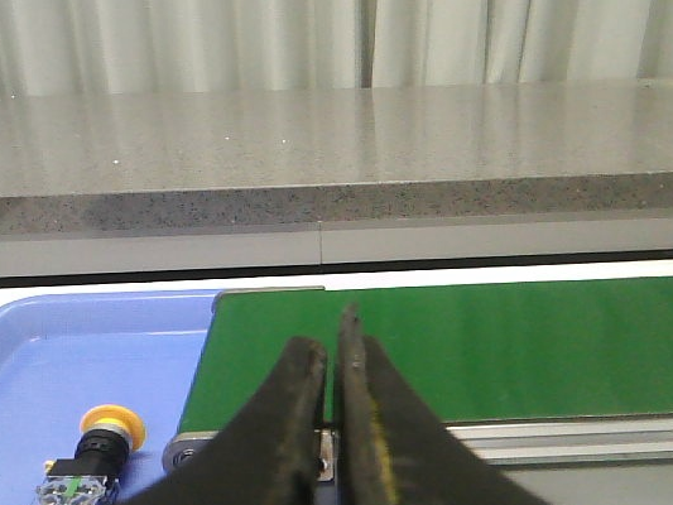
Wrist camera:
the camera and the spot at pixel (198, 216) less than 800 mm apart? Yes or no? yes
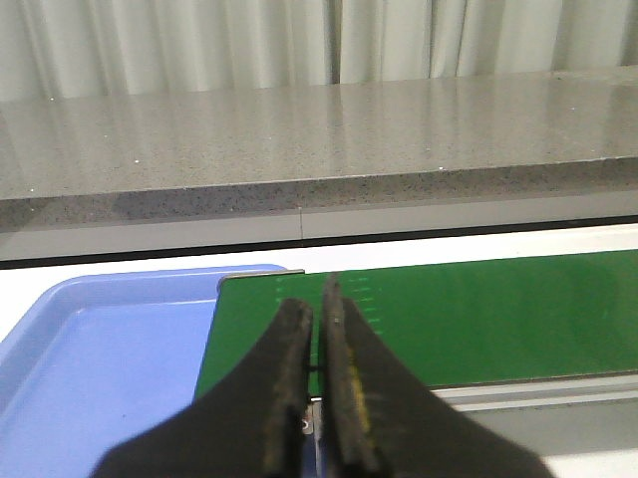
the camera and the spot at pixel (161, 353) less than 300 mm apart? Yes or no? no
